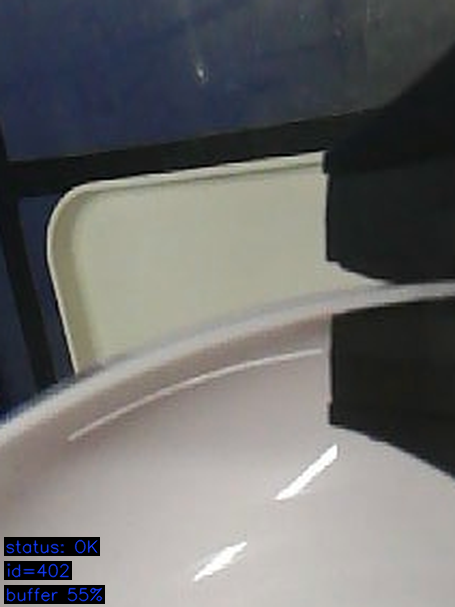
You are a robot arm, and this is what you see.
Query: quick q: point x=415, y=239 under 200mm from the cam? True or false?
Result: True
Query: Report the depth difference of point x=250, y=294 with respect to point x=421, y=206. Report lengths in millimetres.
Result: Just about 308mm.
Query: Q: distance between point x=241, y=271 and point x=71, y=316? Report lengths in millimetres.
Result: I'd say 90mm.
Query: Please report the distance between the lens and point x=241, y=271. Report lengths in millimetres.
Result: It's roughly 404mm from the lens.
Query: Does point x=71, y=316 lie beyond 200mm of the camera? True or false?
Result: True
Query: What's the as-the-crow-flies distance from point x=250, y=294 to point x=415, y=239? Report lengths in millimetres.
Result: That's roughly 307mm.
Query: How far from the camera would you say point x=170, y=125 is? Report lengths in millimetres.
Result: That's 404mm.
